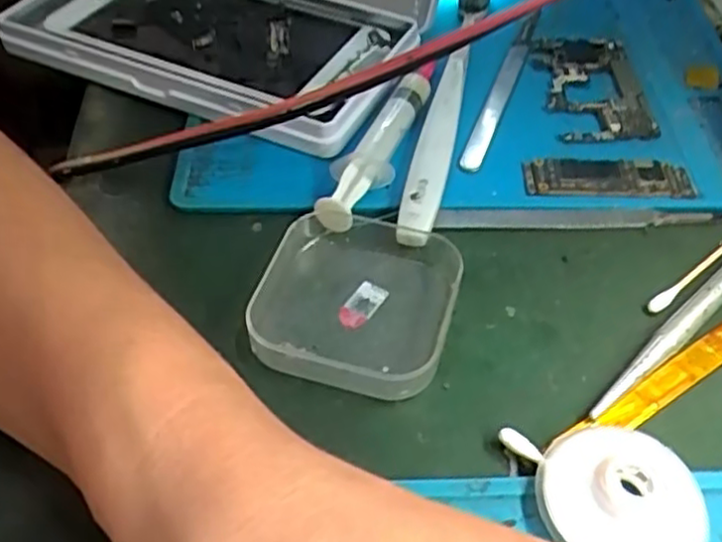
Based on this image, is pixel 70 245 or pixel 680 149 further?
pixel 680 149

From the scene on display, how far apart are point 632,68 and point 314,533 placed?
0.276m

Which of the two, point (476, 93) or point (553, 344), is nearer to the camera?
point (553, 344)

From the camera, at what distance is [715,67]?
327mm

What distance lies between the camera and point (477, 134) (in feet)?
0.971

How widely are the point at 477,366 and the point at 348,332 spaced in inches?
1.72

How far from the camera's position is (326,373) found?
0.219 m

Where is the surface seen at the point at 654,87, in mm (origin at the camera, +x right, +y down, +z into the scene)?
(129, -80, 314)

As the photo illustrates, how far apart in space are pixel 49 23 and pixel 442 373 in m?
0.236

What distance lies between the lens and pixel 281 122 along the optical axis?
27.1cm

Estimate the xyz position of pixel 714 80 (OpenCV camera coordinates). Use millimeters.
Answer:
(160, -86, 322)

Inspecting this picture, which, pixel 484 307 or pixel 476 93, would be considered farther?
pixel 476 93

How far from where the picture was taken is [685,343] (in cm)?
23.2

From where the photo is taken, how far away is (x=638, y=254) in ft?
0.846

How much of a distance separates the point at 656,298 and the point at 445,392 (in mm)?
82

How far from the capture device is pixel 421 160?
28.2 centimetres

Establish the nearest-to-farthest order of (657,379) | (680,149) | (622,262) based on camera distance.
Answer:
(657,379)
(622,262)
(680,149)

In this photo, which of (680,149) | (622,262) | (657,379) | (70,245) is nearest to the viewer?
(70,245)

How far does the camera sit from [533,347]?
23.5 cm

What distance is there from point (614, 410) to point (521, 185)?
3.88 inches

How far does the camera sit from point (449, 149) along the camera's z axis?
0.289m

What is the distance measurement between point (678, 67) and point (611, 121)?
0.056 meters

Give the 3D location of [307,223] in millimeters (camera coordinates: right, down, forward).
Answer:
(-19, -17, 257)
